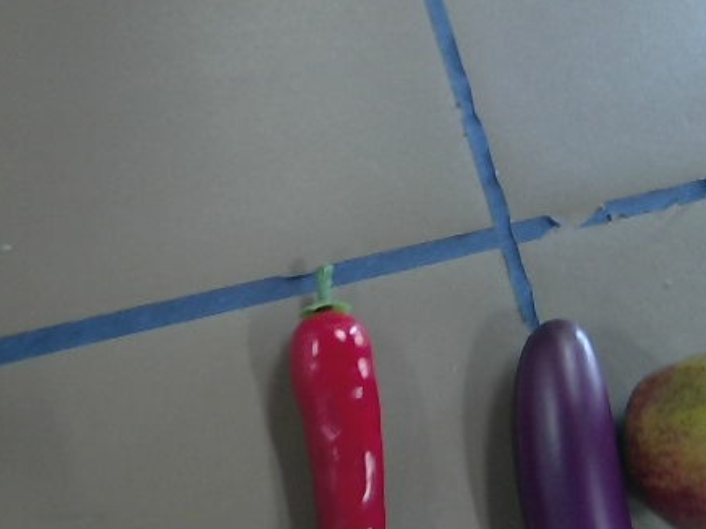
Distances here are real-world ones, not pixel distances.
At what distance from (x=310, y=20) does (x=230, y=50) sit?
0.134ft

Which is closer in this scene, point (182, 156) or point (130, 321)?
point (130, 321)

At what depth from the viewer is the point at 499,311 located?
0.342 metres

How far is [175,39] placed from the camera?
31.9 cm

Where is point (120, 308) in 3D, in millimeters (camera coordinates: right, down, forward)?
(-90, 17, 285)

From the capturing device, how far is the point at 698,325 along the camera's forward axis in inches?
14.92

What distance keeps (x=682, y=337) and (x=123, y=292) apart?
0.264 m

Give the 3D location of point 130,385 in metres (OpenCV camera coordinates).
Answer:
(-0.085, 0.046, 0.280)

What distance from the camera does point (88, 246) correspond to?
0.286 metres

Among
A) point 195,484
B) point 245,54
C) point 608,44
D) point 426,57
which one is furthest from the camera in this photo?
point 608,44

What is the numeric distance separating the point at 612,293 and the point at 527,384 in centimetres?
8.2

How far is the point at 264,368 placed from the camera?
29.9cm

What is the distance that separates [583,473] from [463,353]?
0.069m

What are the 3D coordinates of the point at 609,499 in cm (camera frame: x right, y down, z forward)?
(10.0, 9.2, 29.6)

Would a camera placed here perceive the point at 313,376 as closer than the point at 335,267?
Yes

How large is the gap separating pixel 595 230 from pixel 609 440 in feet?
0.359

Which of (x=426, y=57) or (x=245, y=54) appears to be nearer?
(x=245, y=54)

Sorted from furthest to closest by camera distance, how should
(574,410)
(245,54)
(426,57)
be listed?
(426,57) → (245,54) → (574,410)

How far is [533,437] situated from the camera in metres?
0.304

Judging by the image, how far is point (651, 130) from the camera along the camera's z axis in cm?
39.6

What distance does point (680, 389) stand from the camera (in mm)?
309

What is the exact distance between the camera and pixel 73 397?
0.891ft
